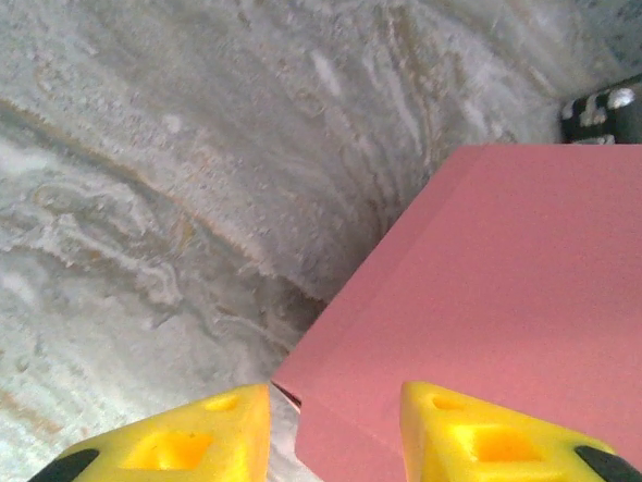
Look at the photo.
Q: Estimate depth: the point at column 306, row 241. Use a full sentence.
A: From the viewpoint of this photo, the point at column 306, row 241 is 29 centimeters away.
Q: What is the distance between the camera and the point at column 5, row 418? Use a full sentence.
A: From where the picture was taken, the point at column 5, row 418 is about 21 centimeters away.
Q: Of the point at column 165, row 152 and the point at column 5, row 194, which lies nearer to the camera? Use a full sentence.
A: Looking at the point at column 165, row 152 and the point at column 5, row 194, what sits nearer the lens is the point at column 5, row 194.
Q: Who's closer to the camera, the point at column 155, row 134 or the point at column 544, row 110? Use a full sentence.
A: The point at column 155, row 134 and the point at column 544, row 110 differ in depth, and the closer of them is the point at column 155, row 134.
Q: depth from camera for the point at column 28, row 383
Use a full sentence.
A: The point at column 28, row 383 appears at a camera distance of 21 centimeters.
